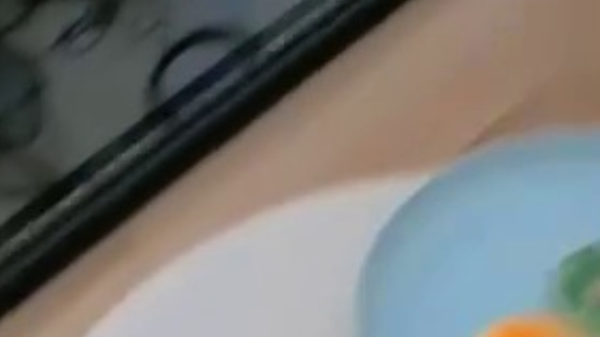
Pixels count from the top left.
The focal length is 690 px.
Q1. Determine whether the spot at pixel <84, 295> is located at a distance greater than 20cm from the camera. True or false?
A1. true

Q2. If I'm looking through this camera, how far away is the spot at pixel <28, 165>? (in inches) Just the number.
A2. 70.0

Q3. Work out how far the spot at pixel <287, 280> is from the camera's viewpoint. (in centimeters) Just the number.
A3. 32.6

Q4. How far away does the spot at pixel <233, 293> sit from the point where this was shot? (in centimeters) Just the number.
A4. 32.7

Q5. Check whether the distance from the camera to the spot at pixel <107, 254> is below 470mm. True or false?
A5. true

